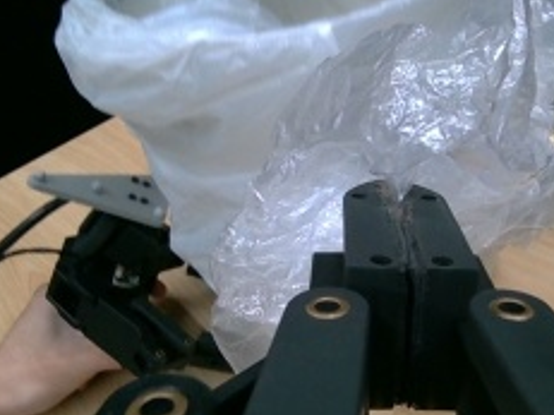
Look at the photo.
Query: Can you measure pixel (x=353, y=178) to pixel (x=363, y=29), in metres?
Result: Roughly 0.055 m
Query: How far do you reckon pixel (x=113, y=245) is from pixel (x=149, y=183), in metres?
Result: Roughly 0.043 m
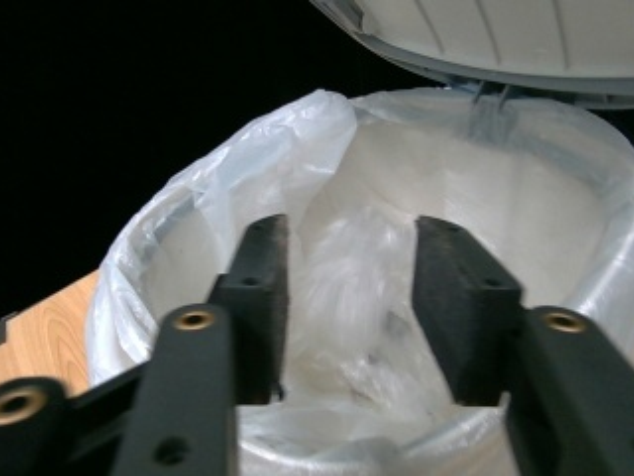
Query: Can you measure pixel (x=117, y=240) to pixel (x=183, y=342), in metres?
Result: Roughly 0.147 m
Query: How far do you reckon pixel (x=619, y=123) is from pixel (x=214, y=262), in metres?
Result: Roughly 1.879 m
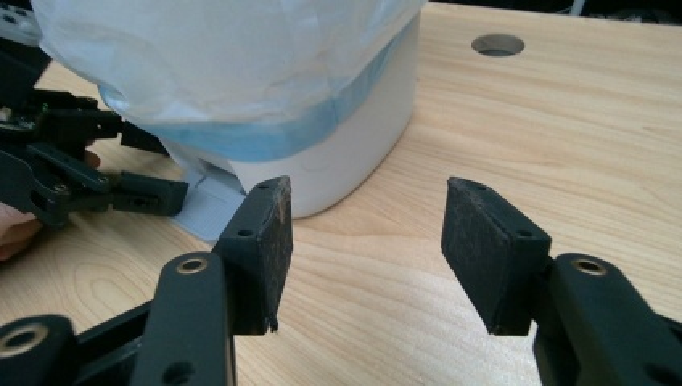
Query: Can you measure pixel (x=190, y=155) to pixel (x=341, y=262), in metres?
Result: Roughly 0.127 m
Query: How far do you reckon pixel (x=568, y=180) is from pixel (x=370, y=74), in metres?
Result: Roughly 0.147 m
